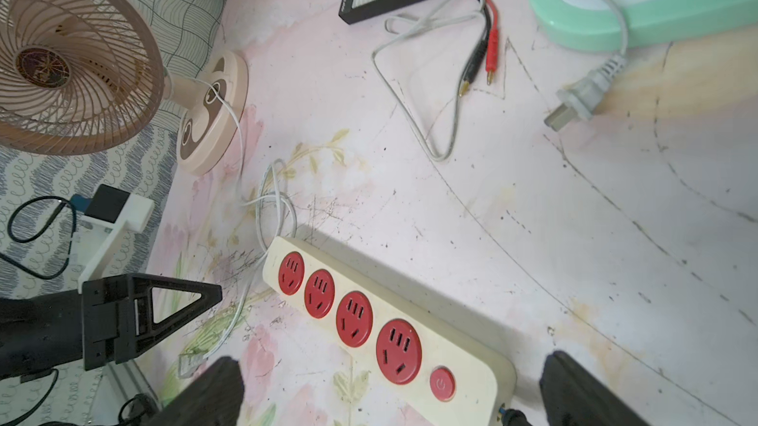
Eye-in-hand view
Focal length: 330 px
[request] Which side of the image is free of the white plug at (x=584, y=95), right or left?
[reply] left
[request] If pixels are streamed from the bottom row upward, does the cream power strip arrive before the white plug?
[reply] yes
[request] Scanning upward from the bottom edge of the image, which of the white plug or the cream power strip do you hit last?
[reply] the white plug
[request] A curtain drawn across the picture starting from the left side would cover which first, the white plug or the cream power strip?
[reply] the cream power strip
